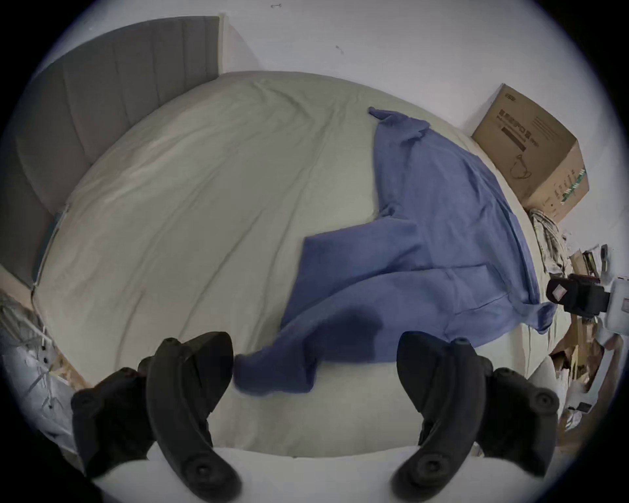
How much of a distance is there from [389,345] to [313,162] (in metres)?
0.22

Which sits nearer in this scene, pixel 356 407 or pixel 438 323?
pixel 356 407

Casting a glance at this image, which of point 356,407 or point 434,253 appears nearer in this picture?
point 356,407

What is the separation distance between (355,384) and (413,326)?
0.07 meters

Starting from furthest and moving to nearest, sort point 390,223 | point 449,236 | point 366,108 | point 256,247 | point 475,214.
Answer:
point 366,108 → point 475,214 → point 449,236 → point 390,223 → point 256,247

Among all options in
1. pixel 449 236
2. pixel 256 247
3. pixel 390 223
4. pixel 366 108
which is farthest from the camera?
pixel 366 108

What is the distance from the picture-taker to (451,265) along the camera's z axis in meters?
0.20

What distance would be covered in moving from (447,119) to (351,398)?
131.2 centimetres

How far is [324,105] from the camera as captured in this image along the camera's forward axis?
35.1cm

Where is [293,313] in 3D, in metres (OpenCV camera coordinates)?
(-0.016, 0.047, 0.139)

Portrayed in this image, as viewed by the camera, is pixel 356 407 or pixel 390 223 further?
pixel 390 223

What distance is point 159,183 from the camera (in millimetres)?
168

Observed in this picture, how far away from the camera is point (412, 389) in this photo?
69 millimetres

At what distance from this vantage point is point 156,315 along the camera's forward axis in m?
0.11

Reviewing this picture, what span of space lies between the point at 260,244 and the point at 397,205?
0.559 ft

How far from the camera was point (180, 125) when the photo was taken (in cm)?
24.3

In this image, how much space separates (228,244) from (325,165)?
15.8cm

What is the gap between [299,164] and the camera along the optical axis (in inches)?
8.56

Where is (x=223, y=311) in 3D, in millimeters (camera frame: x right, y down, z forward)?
(-68, 45, 124)

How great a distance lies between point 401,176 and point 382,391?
0.28m

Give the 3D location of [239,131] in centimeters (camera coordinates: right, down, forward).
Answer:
(-12.0, -19.3, 24.1)

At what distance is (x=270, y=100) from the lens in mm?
332

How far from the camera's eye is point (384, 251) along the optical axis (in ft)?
0.57
